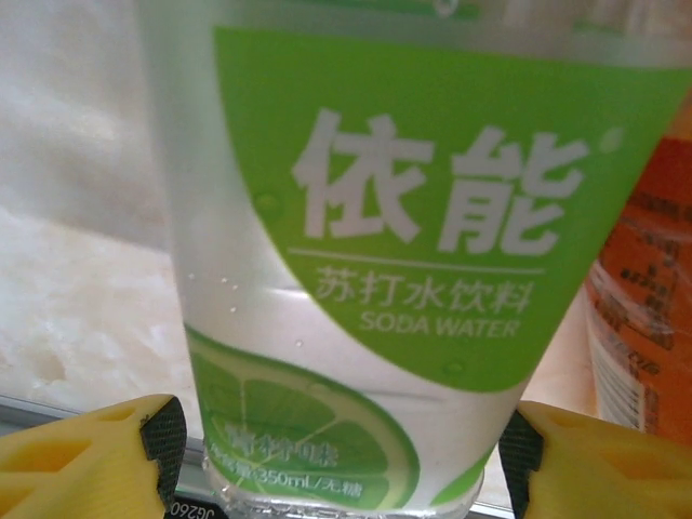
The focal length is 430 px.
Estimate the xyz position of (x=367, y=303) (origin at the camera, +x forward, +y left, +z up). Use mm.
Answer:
(46, -3, -4)

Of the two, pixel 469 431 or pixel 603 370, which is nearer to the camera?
pixel 469 431

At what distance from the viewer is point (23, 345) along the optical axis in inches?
5.58

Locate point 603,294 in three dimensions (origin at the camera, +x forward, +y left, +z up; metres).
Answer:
(0.072, -0.045, -0.005)

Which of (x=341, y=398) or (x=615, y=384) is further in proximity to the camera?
(x=615, y=384)

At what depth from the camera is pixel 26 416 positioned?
0.168 metres

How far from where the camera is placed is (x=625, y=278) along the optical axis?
0.063 meters

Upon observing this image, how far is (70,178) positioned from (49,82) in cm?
2.3

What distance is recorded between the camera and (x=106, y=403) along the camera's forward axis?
0.516ft

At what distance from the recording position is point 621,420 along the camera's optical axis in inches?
3.31

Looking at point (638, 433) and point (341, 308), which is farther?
point (638, 433)

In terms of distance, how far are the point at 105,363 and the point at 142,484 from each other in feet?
0.269

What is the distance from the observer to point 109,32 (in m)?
0.085

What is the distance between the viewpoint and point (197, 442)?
0.169 m

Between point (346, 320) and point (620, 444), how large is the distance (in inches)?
2.25

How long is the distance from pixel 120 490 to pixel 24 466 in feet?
0.050

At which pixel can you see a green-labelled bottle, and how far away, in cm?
(357, 270), 4.4 cm

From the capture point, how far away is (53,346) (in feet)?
0.462
